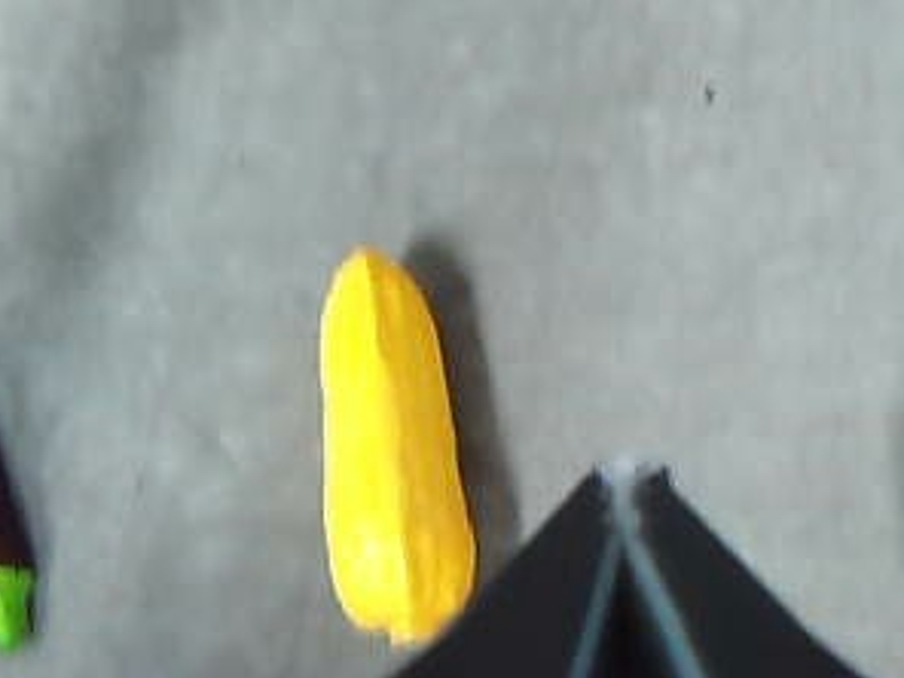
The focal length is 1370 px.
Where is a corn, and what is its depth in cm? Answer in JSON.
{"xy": [398, 508], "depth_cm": 43.1}
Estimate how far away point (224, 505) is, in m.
0.521
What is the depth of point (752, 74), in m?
0.459
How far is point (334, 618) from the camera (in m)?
0.480
